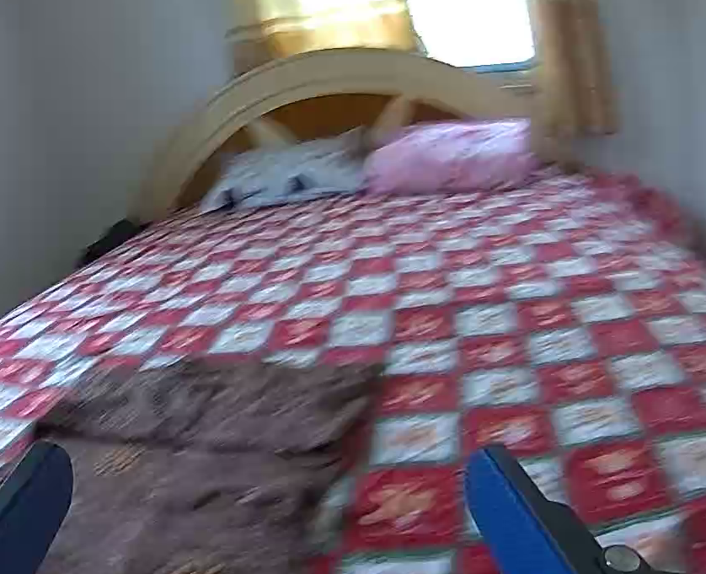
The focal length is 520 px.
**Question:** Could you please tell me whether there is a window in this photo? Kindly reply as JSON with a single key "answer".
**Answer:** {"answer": "yes"}

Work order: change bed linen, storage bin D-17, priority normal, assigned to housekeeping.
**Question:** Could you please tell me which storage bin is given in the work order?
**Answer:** D-17

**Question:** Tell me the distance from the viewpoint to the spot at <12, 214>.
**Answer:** 1932 mm.

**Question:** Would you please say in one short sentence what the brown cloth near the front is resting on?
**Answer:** The brown cloth is resting on the bed.

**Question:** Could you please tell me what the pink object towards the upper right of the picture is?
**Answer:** A pink pillow

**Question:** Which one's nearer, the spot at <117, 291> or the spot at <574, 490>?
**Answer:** The spot at <574, 490>, by the look of it.

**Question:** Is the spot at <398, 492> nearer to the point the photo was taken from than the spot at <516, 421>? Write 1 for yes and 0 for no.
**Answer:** 1

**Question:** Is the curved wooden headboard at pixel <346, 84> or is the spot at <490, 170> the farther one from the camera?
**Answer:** The more distant is the curved wooden headboard at pixel <346, 84>.

